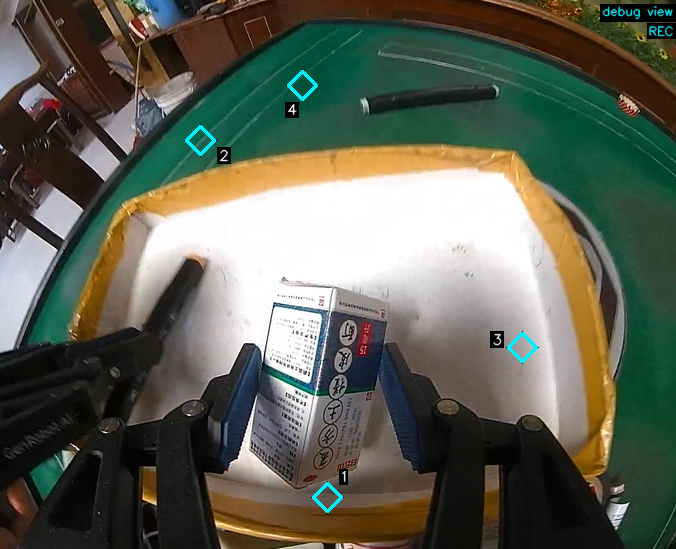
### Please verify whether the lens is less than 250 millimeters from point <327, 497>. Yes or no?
yes

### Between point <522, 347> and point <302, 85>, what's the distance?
322 millimeters

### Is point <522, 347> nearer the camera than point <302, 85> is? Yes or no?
yes

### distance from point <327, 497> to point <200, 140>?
324 millimeters

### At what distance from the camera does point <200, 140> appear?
265 millimeters

